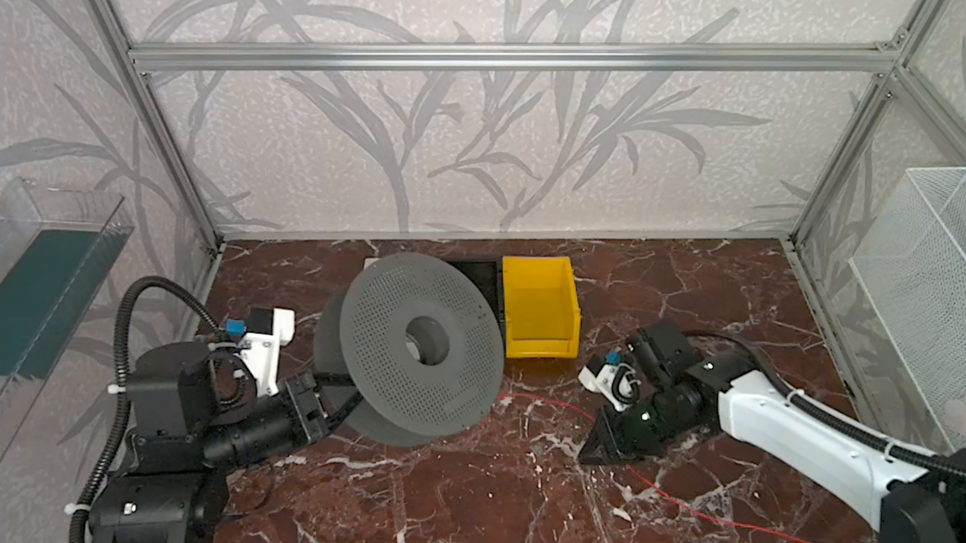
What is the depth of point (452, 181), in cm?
118.4
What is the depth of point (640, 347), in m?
0.74
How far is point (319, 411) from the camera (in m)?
0.61
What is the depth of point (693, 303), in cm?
113.5
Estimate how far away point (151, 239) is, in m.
1.08
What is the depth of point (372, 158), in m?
1.14
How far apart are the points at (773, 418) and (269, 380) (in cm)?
46.9
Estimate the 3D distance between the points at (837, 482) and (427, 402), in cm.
37.0
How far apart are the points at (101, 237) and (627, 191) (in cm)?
88.5
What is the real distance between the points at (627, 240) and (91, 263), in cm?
91.9
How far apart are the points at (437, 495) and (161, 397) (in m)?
0.51
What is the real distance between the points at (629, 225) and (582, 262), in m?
0.15
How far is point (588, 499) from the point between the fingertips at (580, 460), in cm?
10.3
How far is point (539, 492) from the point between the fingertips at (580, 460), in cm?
10.9
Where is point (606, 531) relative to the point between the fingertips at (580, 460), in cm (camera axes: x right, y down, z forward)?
4.3, 11.1, 3.7
